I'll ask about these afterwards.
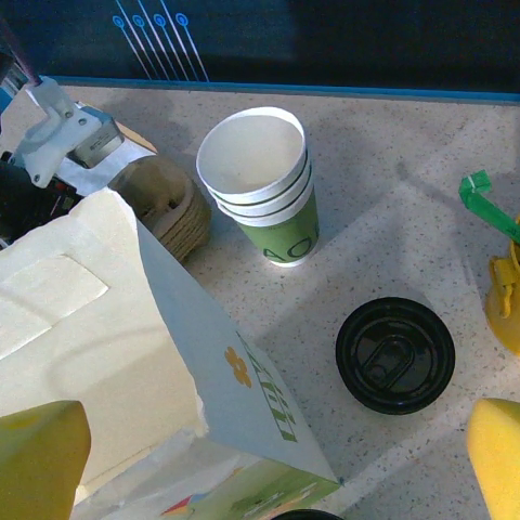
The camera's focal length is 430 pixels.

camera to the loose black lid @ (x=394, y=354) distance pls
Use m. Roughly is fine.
Roughly 0.34 m from the viewpoint.
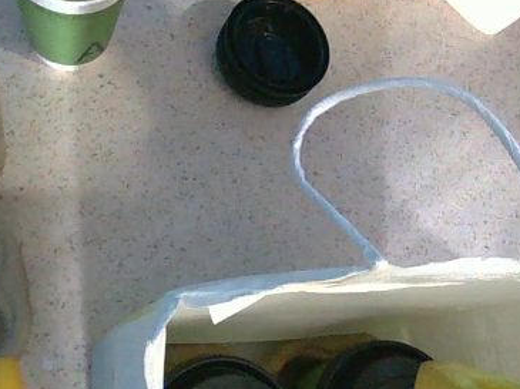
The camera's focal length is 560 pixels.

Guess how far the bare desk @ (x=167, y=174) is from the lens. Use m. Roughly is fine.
Roughly 0.43 m from the viewpoint.
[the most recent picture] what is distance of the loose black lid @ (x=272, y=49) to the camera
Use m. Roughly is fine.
I'd estimate 0.46 m.
